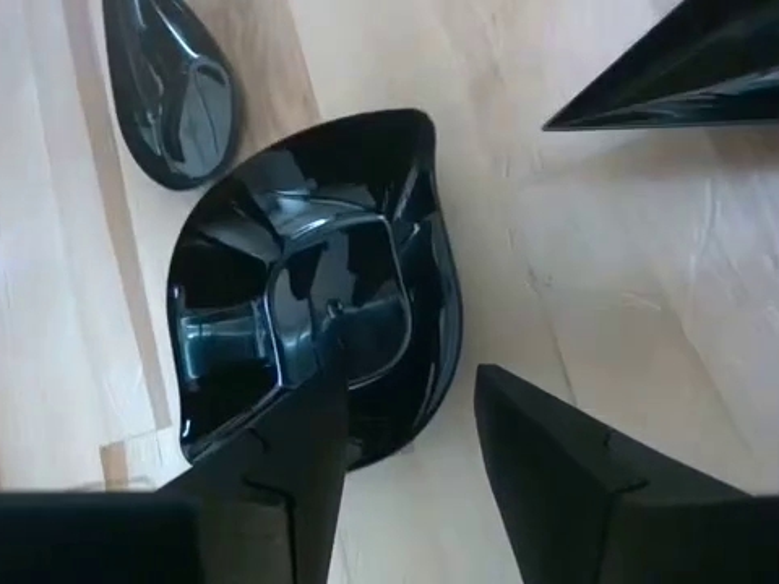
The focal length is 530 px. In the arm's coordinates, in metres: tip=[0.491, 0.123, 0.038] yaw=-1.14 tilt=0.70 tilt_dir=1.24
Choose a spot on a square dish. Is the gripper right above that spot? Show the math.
Square dish: at (315, 292)
Going straight down, the gripper lands at: (414, 385)
Error right in the image ~ -0.021 m
Error up in the image ~ 0.019 m
Image right, in the arm's axes = (cos(yaw), sin(yaw)) = (cos(-1.14), sin(-1.14)) = (0.418, -0.909)
Image up, in the arm's axes = (-sin(yaw), cos(yaw)) = (0.909, 0.418)
Move = error right * image right + error up * image up = -0.021 * (0.418, -0.909) + 0.019 * (0.909, 0.418) = (0.008, 0.027) m
New position = tip + move = (0.491, 0.123) + (0.008, 0.027) = (0.499, 0.150) m
Distance to move = sqrt(0.008**2 + 0.027**2) = 0.028 m
Lined up (within 0.02 m)? 0.028 >= 0.02, so no
